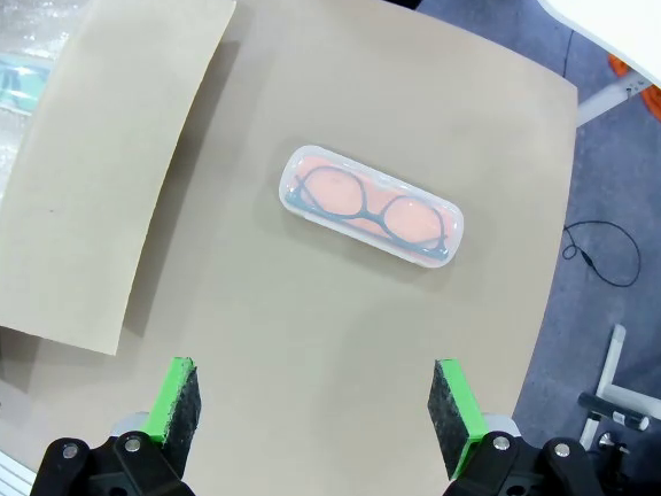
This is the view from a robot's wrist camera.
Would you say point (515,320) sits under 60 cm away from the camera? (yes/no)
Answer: yes
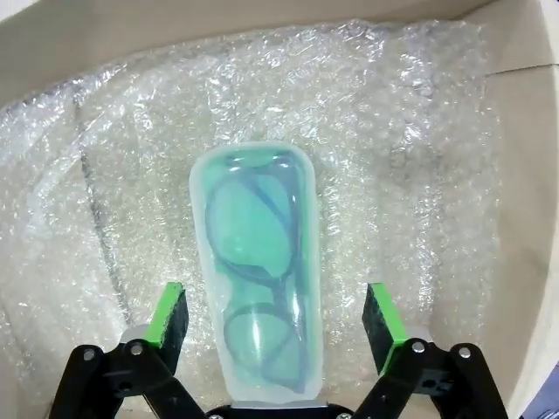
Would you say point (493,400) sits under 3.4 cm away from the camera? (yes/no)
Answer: no
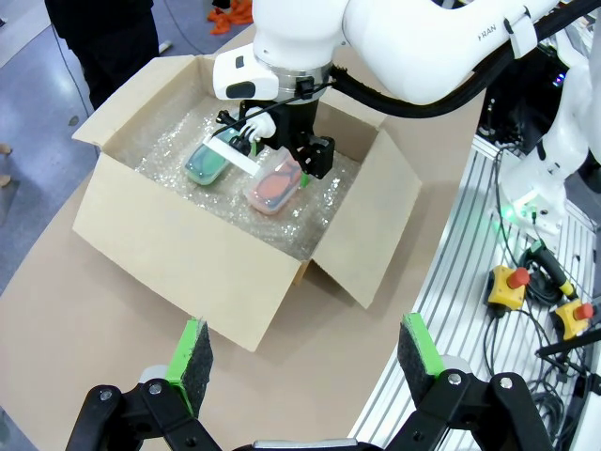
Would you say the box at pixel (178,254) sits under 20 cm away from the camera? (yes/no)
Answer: no
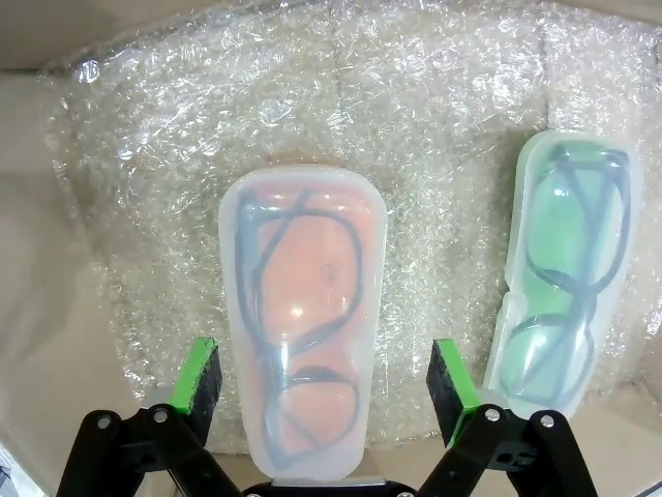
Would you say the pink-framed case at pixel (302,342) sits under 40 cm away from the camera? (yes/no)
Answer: yes
